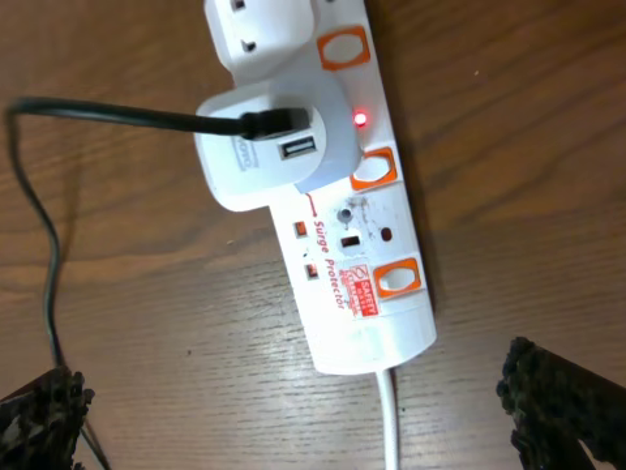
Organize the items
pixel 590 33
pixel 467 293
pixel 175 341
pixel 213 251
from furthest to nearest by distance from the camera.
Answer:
pixel 175 341 > pixel 213 251 > pixel 467 293 > pixel 590 33

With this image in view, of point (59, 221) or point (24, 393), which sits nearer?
point (24, 393)

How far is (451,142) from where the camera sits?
8.27 inches

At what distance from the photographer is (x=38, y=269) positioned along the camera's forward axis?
278mm

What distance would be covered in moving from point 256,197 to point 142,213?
0.111 meters

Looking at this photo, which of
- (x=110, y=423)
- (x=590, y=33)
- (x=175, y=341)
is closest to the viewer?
(x=590, y=33)

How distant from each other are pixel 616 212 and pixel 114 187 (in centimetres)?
26.5

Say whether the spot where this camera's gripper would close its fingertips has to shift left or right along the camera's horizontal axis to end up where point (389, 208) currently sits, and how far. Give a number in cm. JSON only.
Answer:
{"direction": "right", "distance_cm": 4.4}

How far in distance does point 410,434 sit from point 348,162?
0.175 m

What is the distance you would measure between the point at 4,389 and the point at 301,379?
0.249 metres

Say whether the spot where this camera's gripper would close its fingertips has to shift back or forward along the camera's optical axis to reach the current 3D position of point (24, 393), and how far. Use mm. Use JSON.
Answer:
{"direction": "back", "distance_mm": 21}

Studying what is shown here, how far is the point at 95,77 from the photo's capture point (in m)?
0.234

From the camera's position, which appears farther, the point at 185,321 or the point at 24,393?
the point at 185,321

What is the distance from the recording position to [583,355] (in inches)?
8.85

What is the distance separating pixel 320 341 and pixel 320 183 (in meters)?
0.092

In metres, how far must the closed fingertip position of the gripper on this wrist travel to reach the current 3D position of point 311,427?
0.194

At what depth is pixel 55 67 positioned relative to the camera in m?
0.237

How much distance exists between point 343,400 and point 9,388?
10.49 inches

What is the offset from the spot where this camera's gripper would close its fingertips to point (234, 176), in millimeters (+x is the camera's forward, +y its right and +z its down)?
(79, -24, -58)

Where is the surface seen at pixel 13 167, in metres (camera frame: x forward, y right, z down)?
(0.256, -0.194, -0.044)

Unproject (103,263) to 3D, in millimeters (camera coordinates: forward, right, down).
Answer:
(266, -137, 18)

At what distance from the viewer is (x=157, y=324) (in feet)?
0.886

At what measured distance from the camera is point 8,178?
0.866ft

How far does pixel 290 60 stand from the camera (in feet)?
0.611

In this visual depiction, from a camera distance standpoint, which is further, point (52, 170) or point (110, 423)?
point (110, 423)

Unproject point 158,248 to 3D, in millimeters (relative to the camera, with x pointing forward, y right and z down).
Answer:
(255, -96, 8)

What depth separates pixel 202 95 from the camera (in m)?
0.226
